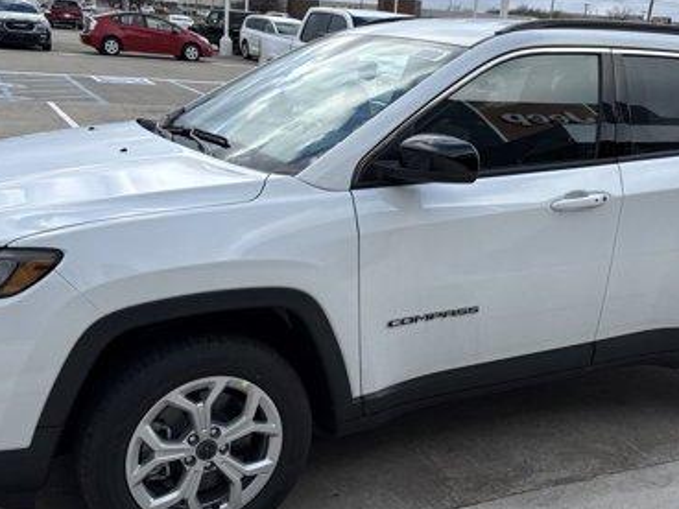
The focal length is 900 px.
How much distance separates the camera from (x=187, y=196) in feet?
9.30

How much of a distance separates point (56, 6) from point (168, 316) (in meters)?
49.3

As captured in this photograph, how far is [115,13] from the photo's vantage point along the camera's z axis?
30206 mm

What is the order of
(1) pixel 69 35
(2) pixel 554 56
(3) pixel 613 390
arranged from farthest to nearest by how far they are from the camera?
(1) pixel 69 35 → (3) pixel 613 390 → (2) pixel 554 56

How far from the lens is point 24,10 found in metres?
28.4

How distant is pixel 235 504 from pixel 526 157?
1.66 metres

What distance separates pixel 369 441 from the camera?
3938 millimetres

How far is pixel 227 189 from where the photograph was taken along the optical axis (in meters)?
2.91

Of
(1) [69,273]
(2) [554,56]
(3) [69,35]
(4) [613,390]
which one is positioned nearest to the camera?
(1) [69,273]

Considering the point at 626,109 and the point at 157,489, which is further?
the point at 626,109

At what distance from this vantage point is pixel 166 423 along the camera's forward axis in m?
2.91

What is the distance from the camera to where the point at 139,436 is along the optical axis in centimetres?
282

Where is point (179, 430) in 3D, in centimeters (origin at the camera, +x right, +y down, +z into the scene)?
(-52, 57, 294)

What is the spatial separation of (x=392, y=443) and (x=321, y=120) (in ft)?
4.82

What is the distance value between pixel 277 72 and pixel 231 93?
0.75 ft

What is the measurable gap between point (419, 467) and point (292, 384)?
967mm

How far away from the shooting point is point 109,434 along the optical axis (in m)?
2.76

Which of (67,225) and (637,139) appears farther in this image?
(637,139)

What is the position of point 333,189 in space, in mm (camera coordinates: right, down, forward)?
(-21, -218, 3007)

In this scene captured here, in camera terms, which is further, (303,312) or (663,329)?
(663,329)

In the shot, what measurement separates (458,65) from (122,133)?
4.73 feet

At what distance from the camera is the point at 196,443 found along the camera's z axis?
2.93 metres

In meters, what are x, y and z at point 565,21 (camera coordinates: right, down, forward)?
(0.93, -0.96, 3.69)
